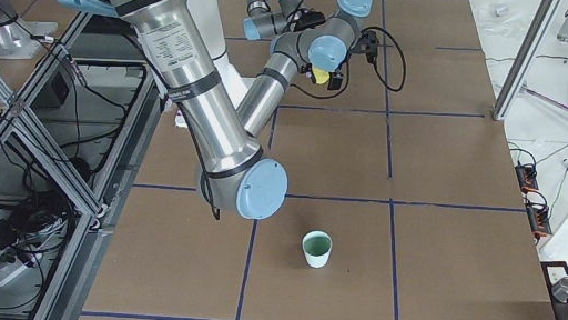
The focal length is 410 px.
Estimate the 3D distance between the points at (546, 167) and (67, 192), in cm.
206.5
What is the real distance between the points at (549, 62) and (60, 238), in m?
2.415
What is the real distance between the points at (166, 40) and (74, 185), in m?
1.616
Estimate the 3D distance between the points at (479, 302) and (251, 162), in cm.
70.6
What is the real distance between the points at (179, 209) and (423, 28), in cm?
130.0
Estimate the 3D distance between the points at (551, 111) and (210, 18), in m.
1.330
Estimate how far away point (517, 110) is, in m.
1.623
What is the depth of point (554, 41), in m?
1.889
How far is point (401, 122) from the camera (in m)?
1.439
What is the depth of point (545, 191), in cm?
139.1
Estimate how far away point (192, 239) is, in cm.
116.4
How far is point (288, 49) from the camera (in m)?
0.977
